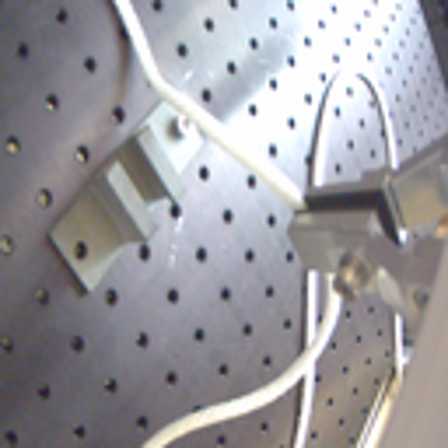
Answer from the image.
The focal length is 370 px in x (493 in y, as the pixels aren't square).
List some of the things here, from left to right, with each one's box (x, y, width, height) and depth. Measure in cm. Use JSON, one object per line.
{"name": "beige metal bracket", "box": [49, 102, 154, 188], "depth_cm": 16.3}
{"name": "white cable", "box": [116, 0, 188, 210], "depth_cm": 16.3}
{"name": "white cable", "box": [294, 70, 108, 378], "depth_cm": 25.8}

